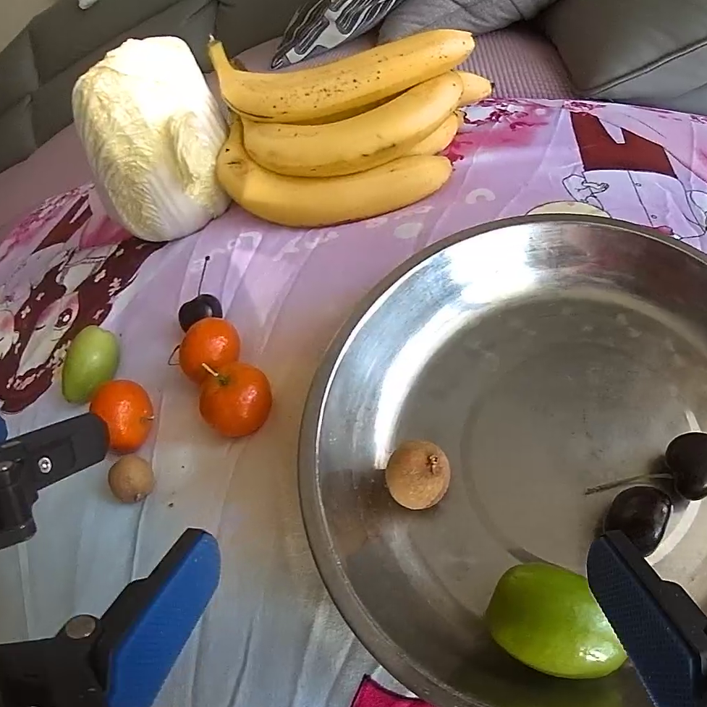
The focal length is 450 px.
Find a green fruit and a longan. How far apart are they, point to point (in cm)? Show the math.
Green fruit: at (551, 619), depth ≈ 12.5 cm
Longan: at (417, 475), depth ≈ 16.6 cm
Offset across the image ≈ 5.9 cm
Depth offset = 16.6 - 12.5 = 4.1 cm
Straight-line distance = √(offset across the image² + depth offset²) = √(5.9² + 4.1²) = 7.2 cm
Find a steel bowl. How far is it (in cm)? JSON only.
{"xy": [334, 355], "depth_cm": 18.7}
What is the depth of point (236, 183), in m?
0.273
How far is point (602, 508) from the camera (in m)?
0.168
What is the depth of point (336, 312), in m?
0.239
